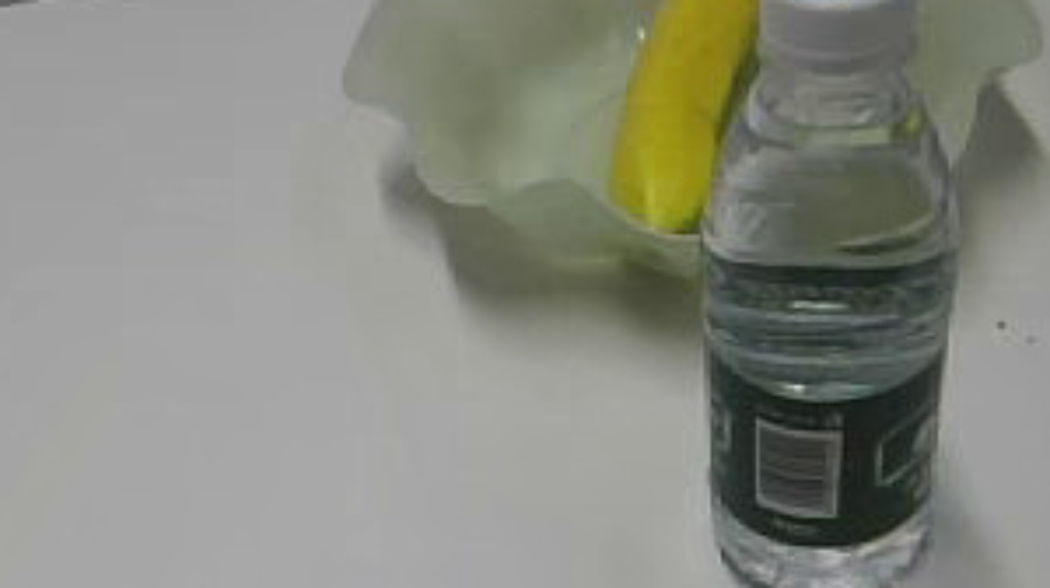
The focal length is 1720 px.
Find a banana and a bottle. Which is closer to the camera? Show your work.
Banana: pixel (705, 26), depth ≈ 56.2 cm
Bottle: pixel (831, 222), depth ≈ 36.7 cm
Depths: 36.7 < 56.2
Closer to the camera: bottle
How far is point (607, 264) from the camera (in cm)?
54.2
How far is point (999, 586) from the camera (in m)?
0.451
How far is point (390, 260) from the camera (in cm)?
56.5
